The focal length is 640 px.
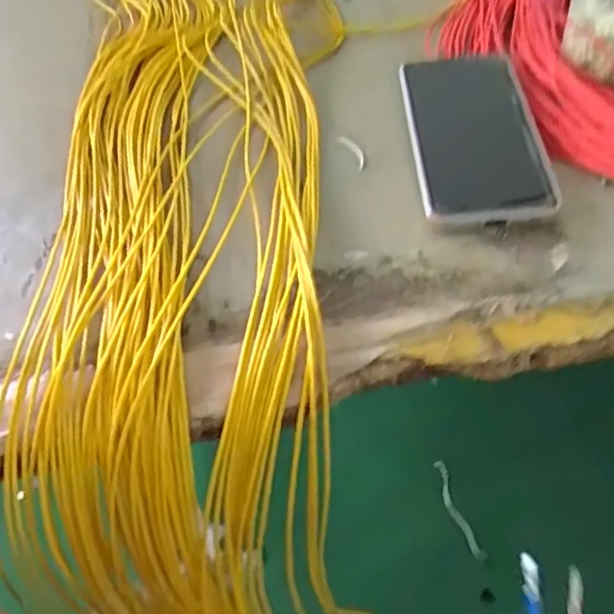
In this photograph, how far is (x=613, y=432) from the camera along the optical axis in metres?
1.074

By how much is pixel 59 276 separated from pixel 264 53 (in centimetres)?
23.9

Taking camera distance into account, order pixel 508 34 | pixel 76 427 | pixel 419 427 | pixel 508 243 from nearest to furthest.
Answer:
1. pixel 76 427
2. pixel 508 243
3. pixel 508 34
4. pixel 419 427

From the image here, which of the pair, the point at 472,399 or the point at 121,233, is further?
the point at 472,399

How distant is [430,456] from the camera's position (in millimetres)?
1064

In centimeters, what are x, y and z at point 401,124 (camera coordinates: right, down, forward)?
(6.1, -11.8, 41.9)

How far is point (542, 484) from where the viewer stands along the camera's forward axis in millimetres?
1084

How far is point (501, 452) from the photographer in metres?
1.079

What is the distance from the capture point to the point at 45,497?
0.957 ft

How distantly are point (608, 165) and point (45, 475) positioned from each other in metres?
0.352

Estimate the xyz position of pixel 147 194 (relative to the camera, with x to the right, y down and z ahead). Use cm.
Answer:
(-9.2, -6.4, 37.3)

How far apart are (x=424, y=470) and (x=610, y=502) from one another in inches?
12.65

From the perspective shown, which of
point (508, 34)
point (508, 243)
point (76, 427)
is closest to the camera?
point (76, 427)

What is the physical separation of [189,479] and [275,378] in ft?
0.199

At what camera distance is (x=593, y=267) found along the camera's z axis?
13.39 inches

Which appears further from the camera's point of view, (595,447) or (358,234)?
(595,447)

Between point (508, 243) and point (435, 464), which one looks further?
point (435, 464)

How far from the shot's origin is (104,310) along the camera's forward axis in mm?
312

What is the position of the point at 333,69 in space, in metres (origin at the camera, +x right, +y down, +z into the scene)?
(0.020, -0.178, 0.488)

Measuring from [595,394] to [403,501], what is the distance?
369 millimetres

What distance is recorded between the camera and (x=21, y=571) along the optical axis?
301 millimetres

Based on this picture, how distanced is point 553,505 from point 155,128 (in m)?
0.951

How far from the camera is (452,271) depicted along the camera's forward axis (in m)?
0.342
